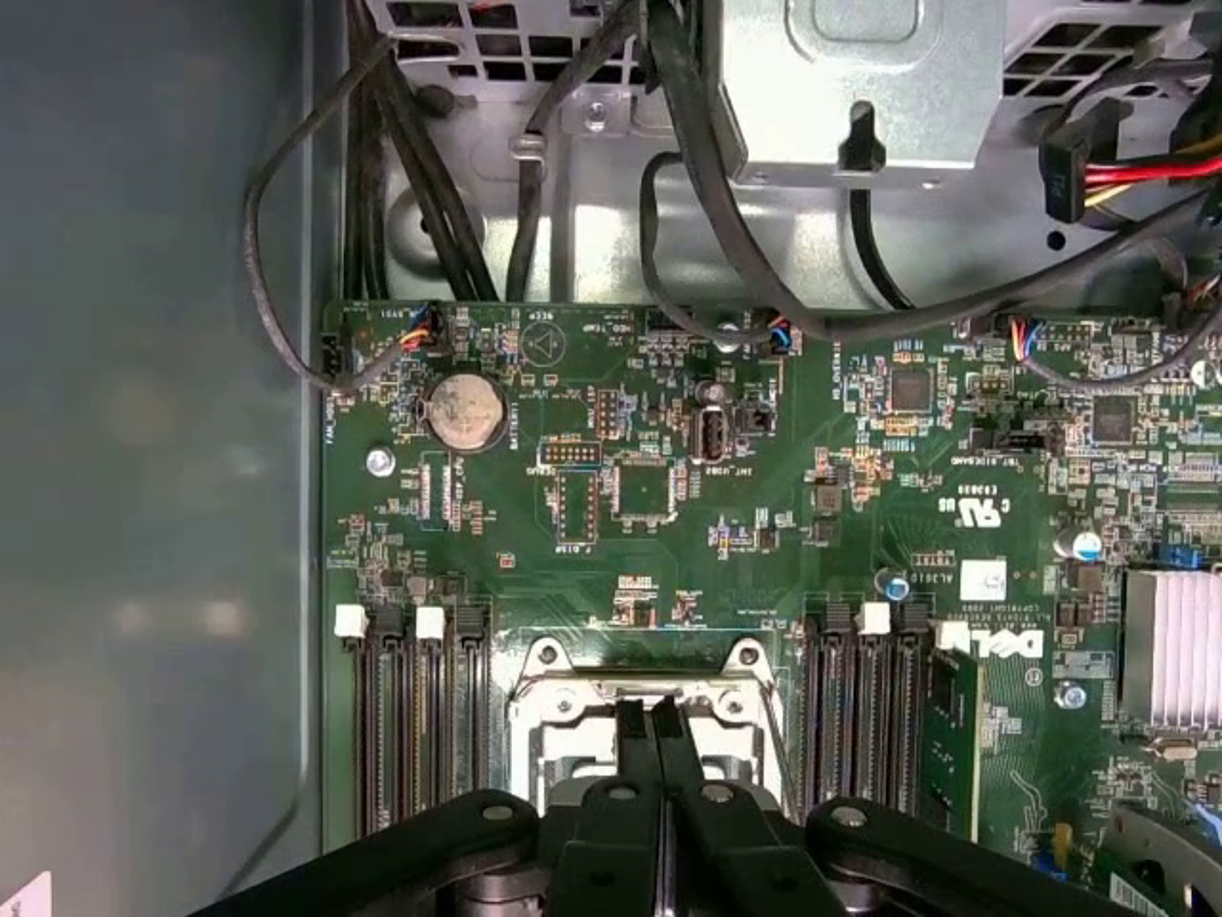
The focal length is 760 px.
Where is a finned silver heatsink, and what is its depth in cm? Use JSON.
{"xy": [1173, 610], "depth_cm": 20.0}
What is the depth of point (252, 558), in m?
0.171
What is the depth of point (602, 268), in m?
0.220
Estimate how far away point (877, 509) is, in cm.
20.9
